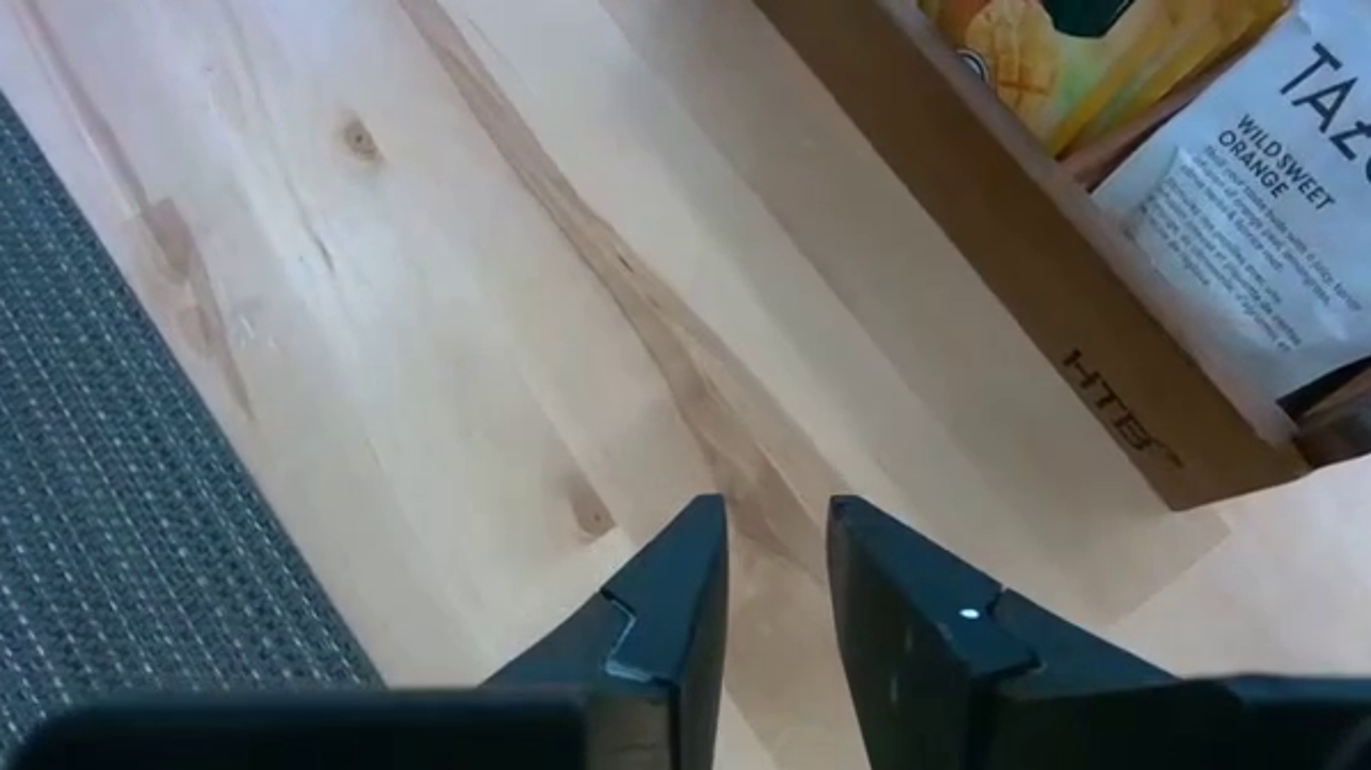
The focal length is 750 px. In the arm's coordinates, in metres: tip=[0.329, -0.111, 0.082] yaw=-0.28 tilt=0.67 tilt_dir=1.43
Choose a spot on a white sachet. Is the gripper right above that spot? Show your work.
White sachet: at (1275, 195)
Where the gripper would land: (799, 586)
Offset right in the picture ≈ 0.102 m
Offset up in the picture ≈ 0.075 m
Picture right, in the arm's axes = (cos(yaw), sin(yaw)) = (cos(-0.28), sin(-0.28)) = (0.961, -0.276)
Picture up, in the arm's axes = (-sin(yaw), cos(yaw)) = (0.276, 0.961)
Move = offset right × picture right + offset up × picture up = 0.102 × (0.961, -0.276) + 0.075 × (0.276, 0.961) = (0.119, 0.044) m
New position = tip + move = (0.329, -0.111) + (0.119, 0.044) = (0.448, -0.067) m
Distance to move = √(0.119² + 0.044²) = 0.127 m
Lined up (within 0.02 m)? 0.127 ≥ 0.02, so no
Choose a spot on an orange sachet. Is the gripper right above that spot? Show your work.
Orange sachet: at (1048, 56)
Where the gripper would land: (799, 586)
Offset right in the picture ≈ 0.063 m
Offset up in the picture ≈ 0.118 m
Picture right, in the arm's axes = (cos(yaw), sin(yaw)) = (cos(-0.28), sin(-0.28)) = (0.961, -0.276)
Picture up, in the arm's axes = (-sin(yaw), cos(yaw)) = (0.276, 0.961)
Move = offset right × picture right + offset up × picture up = 0.063 × (0.961, -0.276) + 0.118 × (0.276, 0.961) = (0.093, 0.096) m
New position = tip + move = (0.329, -0.111) + (0.093, 0.096) = (0.422, -0.015) m
Distance to move = √(0.093² + 0.096²) = 0.134 m
Lined up (within 0.02 m)? 0.134 ≥ 0.02, so no
